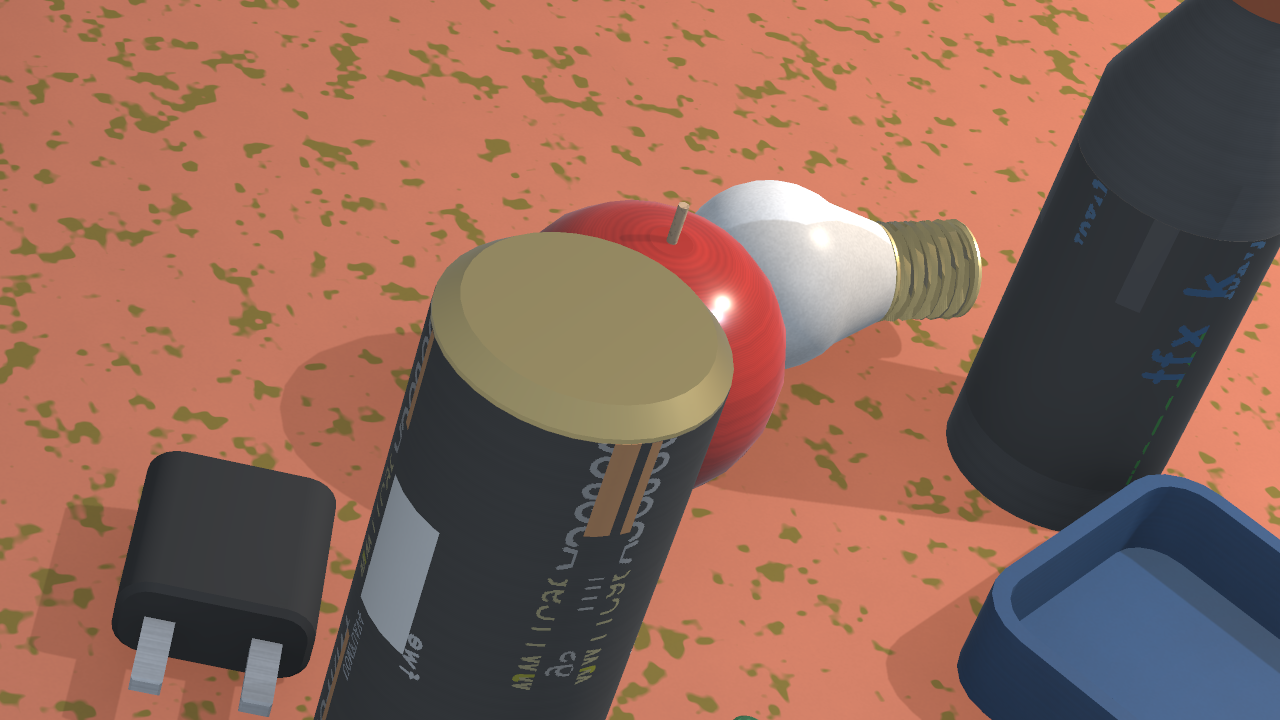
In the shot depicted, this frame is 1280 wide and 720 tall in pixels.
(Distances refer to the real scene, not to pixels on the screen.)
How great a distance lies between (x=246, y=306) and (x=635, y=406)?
0.740 ft

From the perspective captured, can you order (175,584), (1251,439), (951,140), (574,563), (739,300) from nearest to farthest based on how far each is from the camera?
(574,563) → (175,584) → (739,300) → (1251,439) → (951,140)

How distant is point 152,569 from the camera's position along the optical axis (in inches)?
21.65

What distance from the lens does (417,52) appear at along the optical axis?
0.754m

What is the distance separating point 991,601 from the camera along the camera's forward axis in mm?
607

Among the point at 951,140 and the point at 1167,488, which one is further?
the point at 951,140

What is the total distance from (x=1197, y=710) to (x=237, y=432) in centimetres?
22.8

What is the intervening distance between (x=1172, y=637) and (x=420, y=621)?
0.234 meters

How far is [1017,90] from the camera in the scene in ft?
2.704

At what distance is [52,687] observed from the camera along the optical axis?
0.546 meters

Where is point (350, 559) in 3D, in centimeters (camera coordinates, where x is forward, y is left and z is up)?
(59.6, 6.3, -4.4)

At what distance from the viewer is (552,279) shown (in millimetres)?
467

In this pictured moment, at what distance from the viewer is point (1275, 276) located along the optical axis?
783 millimetres

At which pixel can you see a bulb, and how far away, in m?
(846, 263), 0.662 m

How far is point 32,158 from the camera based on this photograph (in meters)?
0.673

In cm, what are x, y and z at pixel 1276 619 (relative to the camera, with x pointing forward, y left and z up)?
(65.3, -15.2, -6.2)

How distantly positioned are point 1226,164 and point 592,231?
14.0cm

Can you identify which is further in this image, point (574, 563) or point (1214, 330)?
point (1214, 330)
